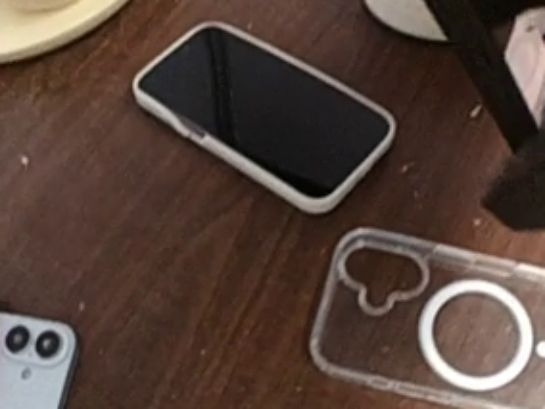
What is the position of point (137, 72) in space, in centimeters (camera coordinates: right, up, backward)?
(-8.7, 8.7, -41.0)

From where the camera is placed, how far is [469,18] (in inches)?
4.28

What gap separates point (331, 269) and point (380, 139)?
0.081 metres

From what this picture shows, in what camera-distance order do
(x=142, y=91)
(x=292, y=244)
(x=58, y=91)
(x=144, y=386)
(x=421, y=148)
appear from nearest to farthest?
(x=144, y=386)
(x=292, y=244)
(x=421, y=148)
(x=142, y=91)
(x=58, y=91)

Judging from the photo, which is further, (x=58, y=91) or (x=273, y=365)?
(x=58, y=91)

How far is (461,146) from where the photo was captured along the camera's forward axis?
0.354m

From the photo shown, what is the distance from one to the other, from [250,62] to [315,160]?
0.083m

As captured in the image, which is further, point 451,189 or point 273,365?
point 451,189

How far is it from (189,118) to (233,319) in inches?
4.84

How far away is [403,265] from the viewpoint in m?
0.318

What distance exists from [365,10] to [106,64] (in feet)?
0.575

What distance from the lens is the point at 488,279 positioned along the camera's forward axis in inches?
12.15

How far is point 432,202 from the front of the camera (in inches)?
13.24

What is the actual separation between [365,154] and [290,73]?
7.2 centimetres

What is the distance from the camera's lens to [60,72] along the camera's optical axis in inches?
16.51

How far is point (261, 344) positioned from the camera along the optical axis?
0.302 metres

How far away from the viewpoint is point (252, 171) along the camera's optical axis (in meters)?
0.344

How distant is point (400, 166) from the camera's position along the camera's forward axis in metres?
0.350

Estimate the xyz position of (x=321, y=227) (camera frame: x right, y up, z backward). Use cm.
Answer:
(2.5, -1.2, -33.4)

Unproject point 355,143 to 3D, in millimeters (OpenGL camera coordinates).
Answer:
(45, 34, -349)

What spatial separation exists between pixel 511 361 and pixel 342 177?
127 mm

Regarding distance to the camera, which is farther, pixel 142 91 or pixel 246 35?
pixel 246 35

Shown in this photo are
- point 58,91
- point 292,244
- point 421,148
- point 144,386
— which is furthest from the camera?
point 58,91
